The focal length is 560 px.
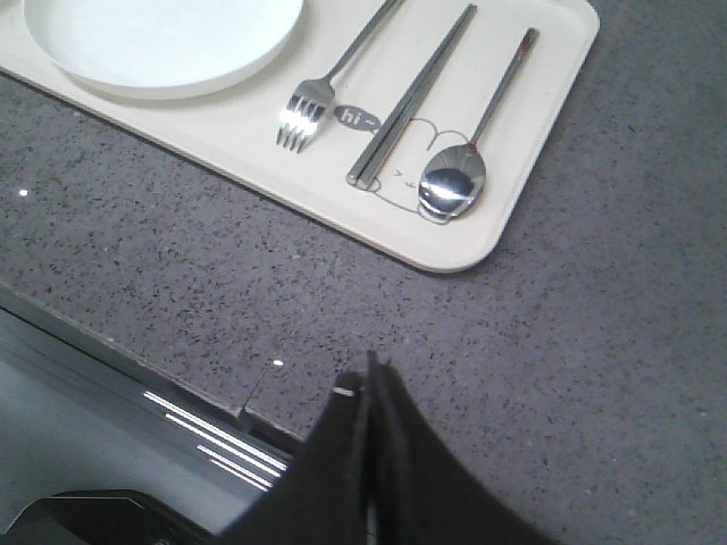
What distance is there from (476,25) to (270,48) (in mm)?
156

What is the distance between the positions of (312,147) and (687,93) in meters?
0.262

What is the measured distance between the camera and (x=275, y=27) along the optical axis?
0.382 metres

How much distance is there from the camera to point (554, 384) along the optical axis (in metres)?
0.281

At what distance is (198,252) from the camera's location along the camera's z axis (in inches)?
12.05

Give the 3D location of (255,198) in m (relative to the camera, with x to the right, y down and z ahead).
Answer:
(-0.061, -0.036, 0.327)

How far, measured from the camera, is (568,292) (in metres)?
0.306

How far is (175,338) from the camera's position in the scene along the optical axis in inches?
11.05

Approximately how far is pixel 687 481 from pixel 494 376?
0.319ft

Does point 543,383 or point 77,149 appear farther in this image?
point 77,149

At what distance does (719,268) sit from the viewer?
0.319 m

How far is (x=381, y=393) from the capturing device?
100 mm

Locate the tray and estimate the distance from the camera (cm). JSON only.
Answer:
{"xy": [545, 68], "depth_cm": 39.0}

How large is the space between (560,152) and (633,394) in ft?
0.507

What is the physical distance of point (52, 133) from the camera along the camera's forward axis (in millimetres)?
341

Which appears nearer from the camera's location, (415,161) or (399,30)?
(415,161)

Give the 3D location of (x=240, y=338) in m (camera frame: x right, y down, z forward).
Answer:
(-0.060, 0.040, 0.283)

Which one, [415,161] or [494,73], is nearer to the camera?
[415,161]
